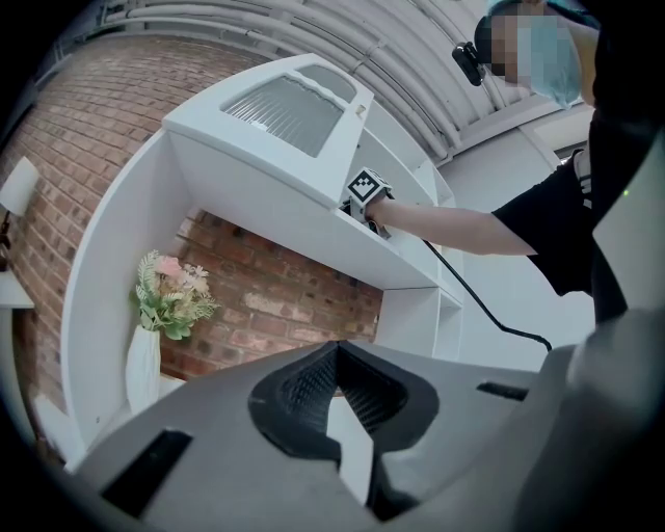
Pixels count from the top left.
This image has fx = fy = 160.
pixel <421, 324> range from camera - 43 centimeters
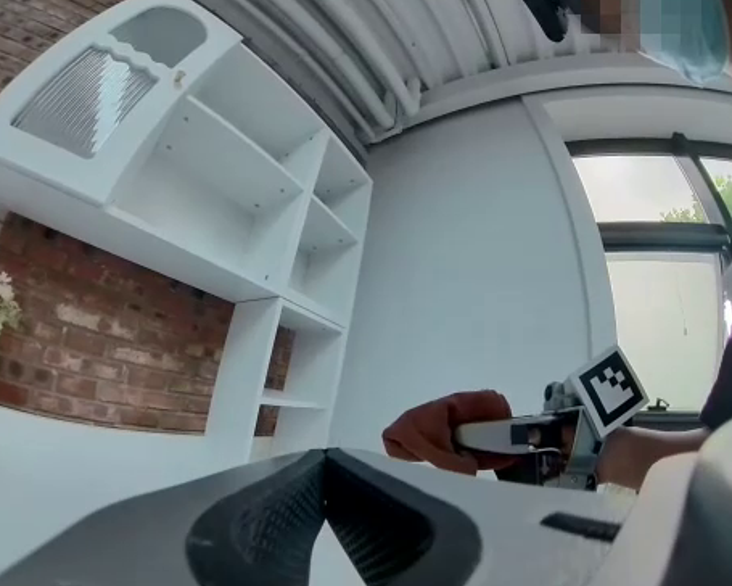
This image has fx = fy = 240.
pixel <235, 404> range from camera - 51 centimeters
